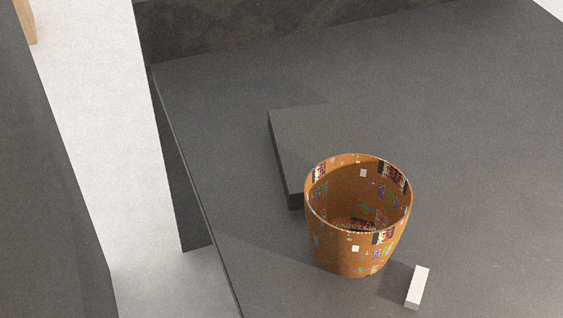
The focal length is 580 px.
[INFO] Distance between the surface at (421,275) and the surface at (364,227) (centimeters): 14
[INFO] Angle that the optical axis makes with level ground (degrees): 45
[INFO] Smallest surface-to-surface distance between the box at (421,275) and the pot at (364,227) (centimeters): 4
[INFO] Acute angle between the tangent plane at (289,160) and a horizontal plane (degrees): 0
